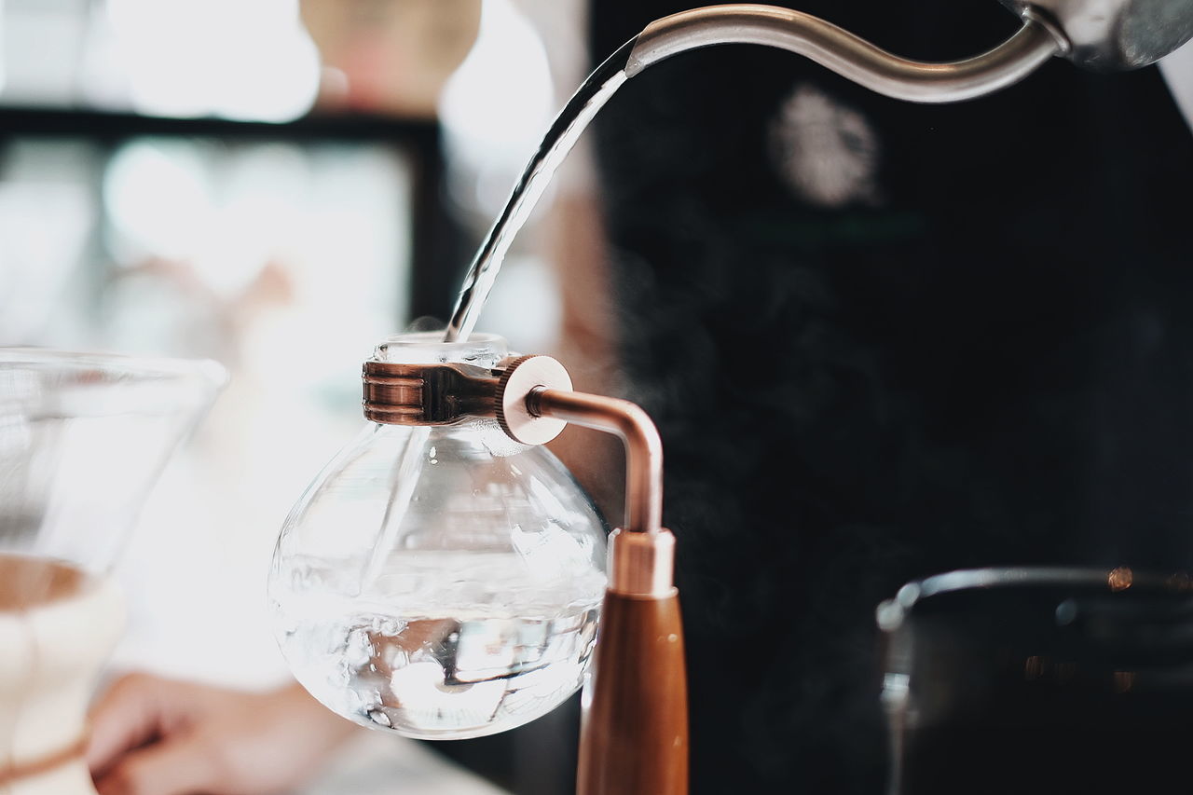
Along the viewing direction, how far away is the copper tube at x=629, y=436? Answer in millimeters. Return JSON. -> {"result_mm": 425}
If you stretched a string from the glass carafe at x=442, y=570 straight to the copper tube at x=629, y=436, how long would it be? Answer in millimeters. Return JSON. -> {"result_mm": 83}
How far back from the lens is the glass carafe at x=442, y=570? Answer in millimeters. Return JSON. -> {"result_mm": 469}
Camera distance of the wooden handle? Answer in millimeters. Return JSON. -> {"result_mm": 411}
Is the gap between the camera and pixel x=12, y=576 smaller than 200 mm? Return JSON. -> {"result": false}
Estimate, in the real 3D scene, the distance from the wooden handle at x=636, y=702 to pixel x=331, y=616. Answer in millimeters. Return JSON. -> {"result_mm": 111}
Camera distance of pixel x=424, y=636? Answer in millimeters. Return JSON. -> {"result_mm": 464}
